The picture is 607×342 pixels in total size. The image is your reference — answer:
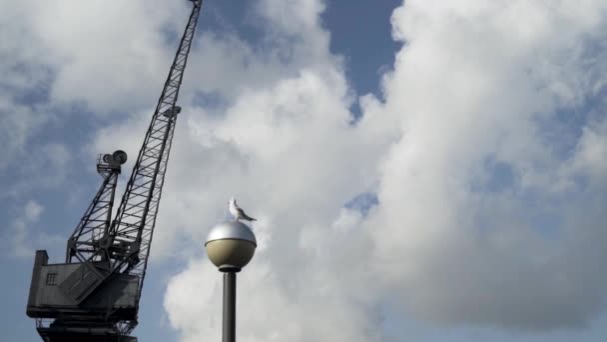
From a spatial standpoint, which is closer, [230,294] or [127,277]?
[230,294]

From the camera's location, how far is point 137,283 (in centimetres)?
5666

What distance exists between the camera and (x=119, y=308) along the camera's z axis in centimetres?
5462

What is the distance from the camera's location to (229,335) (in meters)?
9.16

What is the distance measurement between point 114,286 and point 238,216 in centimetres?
4975

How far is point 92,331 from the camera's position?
180 ft

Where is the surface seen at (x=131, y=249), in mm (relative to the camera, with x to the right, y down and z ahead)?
(-17473, 7952, 58938)

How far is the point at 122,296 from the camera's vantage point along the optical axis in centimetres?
5541

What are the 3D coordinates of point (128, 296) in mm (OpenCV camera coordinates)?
(-16740, 11971, 55500)

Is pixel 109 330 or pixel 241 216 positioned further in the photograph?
pixel 109 330

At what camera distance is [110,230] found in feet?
195

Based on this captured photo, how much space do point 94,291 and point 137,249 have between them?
20.3 ft

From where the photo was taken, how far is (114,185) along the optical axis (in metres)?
60.8

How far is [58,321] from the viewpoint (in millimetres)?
54844

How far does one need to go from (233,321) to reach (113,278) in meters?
50.6

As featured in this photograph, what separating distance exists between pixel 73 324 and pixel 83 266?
5422 mm

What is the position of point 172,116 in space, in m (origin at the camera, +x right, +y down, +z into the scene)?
(-14.76, -6.12, 65.31)

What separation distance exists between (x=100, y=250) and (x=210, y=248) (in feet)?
172

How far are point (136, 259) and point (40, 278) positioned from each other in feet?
29.3

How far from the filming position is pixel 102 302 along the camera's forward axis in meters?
54.9

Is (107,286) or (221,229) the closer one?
(221,229)
